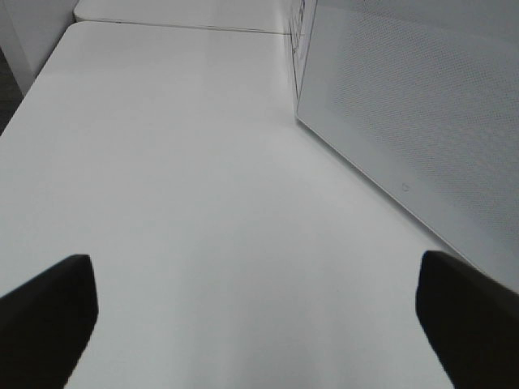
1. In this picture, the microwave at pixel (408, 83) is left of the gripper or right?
right
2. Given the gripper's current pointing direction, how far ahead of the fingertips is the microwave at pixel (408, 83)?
roughly 9.8 in
